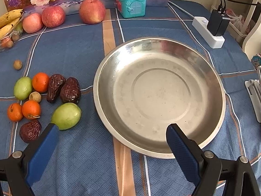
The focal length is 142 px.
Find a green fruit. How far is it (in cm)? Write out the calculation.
Pixel: (66, 116)
Opposite edges: (56, 107), (76, 124)
Size in pixels = sqrt((76 - 56)**2 + (124 - 107)**2) = 26 px
Physical size ~ 3.9 cm
Distance from the camera = focal length * physical size / size in pixels = 142 * 3.9 / 26 = 21.3 cm
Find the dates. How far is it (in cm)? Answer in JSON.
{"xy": [30, 131], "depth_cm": 19.7}
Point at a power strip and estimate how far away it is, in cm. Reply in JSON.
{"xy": [207, 34], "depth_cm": 29.8}
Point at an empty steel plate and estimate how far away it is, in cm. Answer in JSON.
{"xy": [158, 97], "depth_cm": 23.9}
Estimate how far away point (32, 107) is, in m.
0.22
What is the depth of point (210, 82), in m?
0.22
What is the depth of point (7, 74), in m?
0.30
